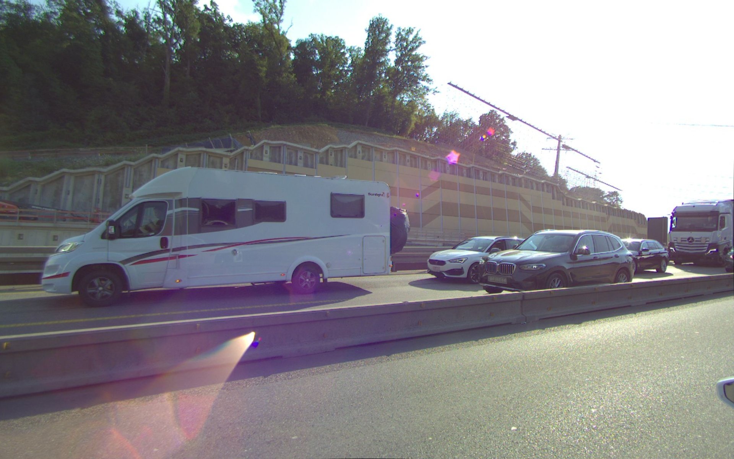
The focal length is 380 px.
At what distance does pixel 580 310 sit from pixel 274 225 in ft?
21.7

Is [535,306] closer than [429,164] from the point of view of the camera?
Yes

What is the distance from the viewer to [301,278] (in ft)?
29.1

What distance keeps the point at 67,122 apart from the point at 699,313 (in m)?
77.0

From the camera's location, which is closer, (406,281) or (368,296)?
(368,296)

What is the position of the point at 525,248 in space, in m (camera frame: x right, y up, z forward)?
(4.11, -0.41, 9.92)

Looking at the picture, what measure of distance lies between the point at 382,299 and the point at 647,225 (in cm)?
2862

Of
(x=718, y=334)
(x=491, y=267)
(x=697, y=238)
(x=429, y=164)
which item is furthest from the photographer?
(x=429, y=164)

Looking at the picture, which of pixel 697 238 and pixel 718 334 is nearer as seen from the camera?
pixel 718 334

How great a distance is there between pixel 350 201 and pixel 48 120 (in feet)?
231

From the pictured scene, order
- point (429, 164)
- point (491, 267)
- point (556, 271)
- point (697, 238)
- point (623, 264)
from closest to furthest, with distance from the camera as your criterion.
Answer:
point (556, 271) → point (491, 267) → point (623, 264) → point (697, 238) → point (429, 164)

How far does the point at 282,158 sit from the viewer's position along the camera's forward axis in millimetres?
50918

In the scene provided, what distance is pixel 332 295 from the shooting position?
8.75 m

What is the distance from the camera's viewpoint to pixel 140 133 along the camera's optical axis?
6313 centimetres

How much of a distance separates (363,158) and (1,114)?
53.9 metres

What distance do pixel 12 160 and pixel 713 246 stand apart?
2517 inches

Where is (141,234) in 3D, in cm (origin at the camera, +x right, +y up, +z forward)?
(-445, -4, 732)

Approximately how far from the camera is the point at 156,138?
6233cm

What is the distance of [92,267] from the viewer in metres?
6.93

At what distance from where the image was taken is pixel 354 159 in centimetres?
5801

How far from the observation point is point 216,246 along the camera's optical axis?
792cm

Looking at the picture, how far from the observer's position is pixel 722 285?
1148cm

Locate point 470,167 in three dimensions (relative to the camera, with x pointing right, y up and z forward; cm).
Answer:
(2008, 1229, 7476)
